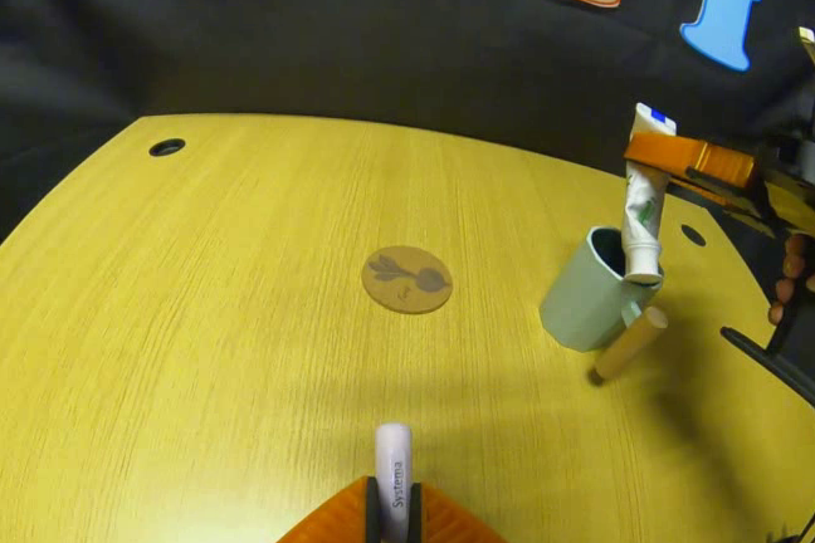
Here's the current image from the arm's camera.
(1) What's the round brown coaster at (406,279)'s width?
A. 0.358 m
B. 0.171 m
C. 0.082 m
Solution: C.
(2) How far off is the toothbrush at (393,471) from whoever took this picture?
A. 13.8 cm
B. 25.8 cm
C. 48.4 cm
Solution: A.
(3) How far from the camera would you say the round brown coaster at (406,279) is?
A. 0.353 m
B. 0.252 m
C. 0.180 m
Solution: A.
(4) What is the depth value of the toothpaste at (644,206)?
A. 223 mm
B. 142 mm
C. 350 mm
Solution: A.
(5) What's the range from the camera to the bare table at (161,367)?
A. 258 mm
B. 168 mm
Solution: A.
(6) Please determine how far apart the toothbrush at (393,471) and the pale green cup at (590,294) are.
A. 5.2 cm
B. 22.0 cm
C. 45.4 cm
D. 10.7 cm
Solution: B.
